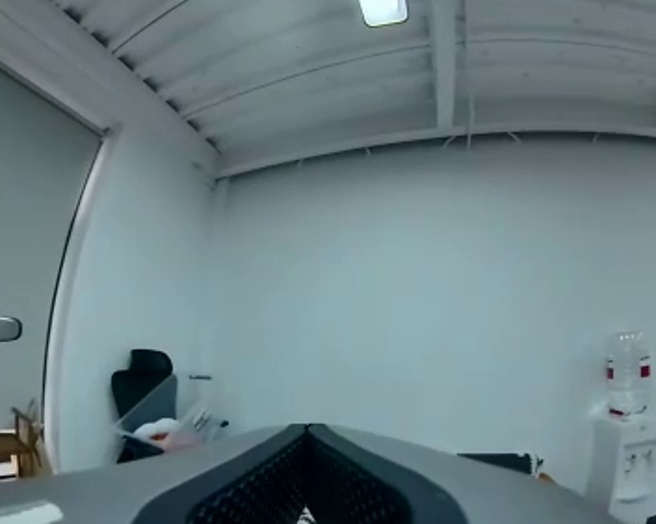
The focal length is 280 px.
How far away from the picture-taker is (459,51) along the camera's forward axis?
1409 mm

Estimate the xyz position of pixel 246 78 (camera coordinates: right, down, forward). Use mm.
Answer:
(-523, -1237, 1680)

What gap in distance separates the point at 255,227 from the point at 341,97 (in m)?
1.17

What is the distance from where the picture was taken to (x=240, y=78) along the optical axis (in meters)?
1.67

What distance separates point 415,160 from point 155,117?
1.90 metres

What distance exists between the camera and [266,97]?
1.84m

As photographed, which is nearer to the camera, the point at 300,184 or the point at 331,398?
the point at 331,398

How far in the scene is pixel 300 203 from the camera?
85.85 inches

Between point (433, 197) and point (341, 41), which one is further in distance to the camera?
point (433, 197)

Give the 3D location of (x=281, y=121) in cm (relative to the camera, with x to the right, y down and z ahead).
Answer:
(-34.7, -109.9, 207.4)

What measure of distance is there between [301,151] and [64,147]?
164.7 centimetres

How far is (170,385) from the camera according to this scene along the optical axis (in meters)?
1.62

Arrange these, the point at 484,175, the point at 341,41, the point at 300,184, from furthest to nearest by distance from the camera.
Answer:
the point at 300,184, the point at 484,175, the point at 341,41

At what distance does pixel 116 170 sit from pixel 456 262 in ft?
7.34

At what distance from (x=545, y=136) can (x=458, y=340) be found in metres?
1.63

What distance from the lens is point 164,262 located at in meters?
1.83

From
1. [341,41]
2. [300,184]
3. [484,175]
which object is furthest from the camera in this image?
[300,184]

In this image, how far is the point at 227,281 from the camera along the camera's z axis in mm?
2146

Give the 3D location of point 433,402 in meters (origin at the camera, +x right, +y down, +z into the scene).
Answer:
(0.625, 0.798, 1.465)

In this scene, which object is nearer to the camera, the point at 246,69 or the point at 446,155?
the point at 246,69

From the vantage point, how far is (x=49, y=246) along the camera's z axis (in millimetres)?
1192

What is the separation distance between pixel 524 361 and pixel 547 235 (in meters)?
0.79

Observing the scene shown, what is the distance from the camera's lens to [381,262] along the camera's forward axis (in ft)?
6.02
